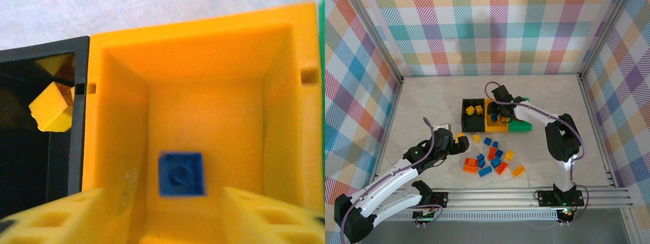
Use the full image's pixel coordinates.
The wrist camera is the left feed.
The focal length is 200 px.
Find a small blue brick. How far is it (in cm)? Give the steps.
Pixel: (181, 174)
Edge pixels: (159, 174), (204, 174)
Size in the image = 204 − 159 = 45 px
Actual size ≈ 3.5 cm
Depth = focal length × actual size / size in the image = 200 × 3.5 / 45 = 15.6 cm
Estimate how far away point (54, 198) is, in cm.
22.0
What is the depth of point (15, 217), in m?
0.065
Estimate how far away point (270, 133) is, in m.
0.132
